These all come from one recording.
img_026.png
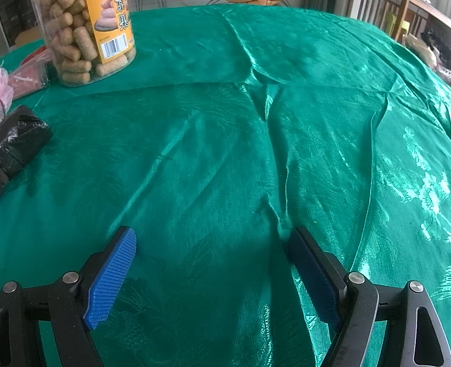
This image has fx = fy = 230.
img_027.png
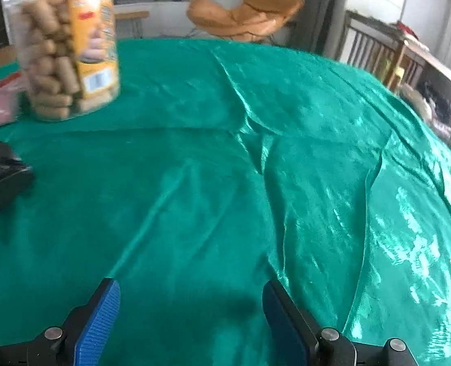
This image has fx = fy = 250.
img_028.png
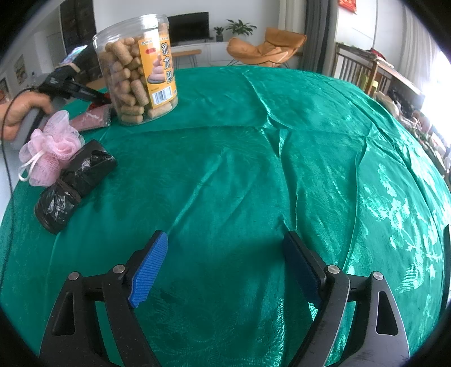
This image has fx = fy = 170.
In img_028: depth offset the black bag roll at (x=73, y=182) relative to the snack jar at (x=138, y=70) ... -1.5 in
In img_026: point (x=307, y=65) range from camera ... 8.4 in
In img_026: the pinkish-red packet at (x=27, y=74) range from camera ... 6.8 in
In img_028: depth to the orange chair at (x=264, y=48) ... 56.2 in
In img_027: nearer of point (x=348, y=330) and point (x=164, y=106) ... point (x=348, y=330)
